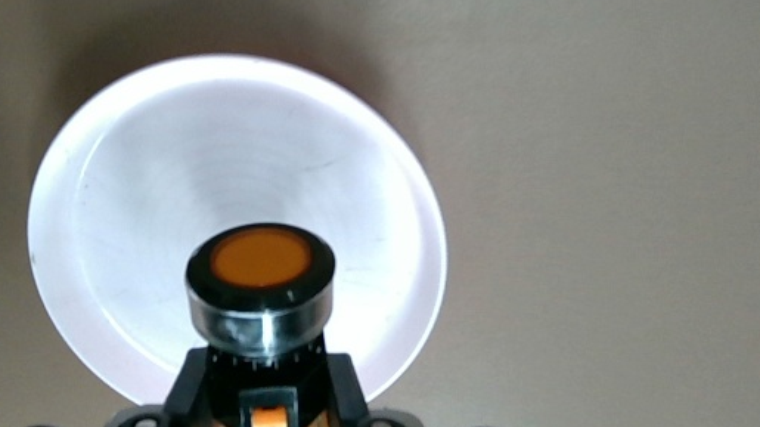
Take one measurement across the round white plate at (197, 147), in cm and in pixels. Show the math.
Actual size ≈ 18.3 cm
Edges: (28, 232), (441, 223)
Apparent size = √((441 − 28)² + (232 − 223)²) = 413 px
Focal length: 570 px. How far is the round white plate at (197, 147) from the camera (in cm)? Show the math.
Depth = focal length × actual size / apparent size = 570 × 18.3 / 413 = 25.3 cm
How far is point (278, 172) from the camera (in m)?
0.25
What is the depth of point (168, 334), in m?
0.28
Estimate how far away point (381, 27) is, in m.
0.23
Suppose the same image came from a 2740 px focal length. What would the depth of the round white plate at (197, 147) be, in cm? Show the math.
Depth = focal length × actual size / apparent size = 2740 × 18.3 / 413 = 121.4 cm
